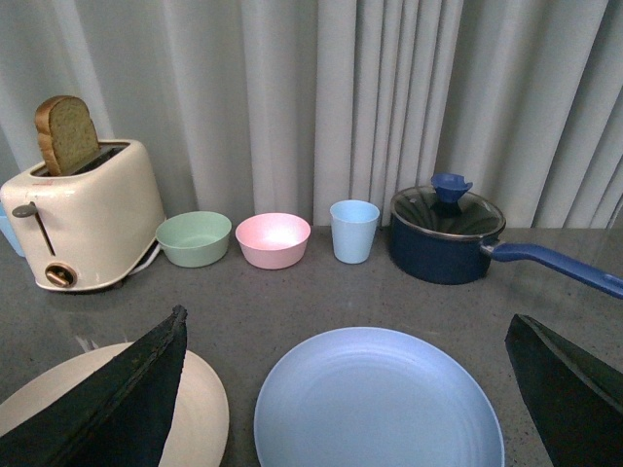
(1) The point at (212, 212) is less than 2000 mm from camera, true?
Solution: yes
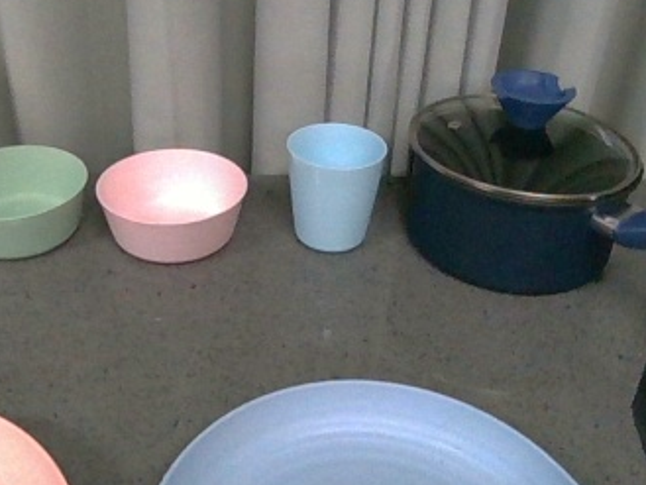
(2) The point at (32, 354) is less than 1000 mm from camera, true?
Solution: yes
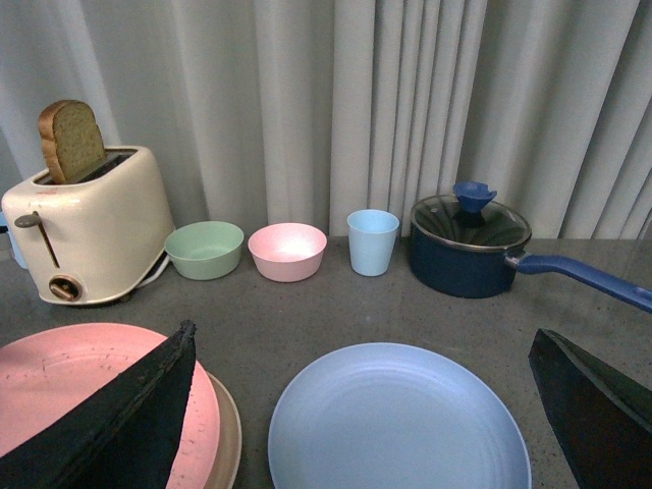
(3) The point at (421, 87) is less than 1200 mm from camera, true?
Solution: yes
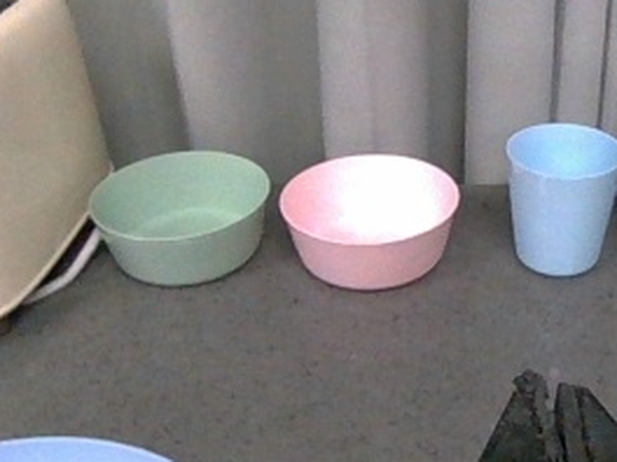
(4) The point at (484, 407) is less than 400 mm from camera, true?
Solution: no
